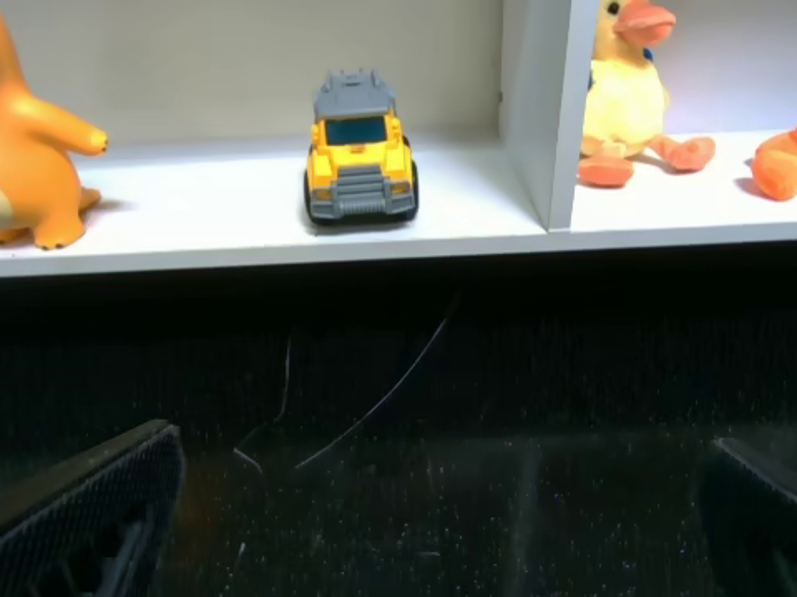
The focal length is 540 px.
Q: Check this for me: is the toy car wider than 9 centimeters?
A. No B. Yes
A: A
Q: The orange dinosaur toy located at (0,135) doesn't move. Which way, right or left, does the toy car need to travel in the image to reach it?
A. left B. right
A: A
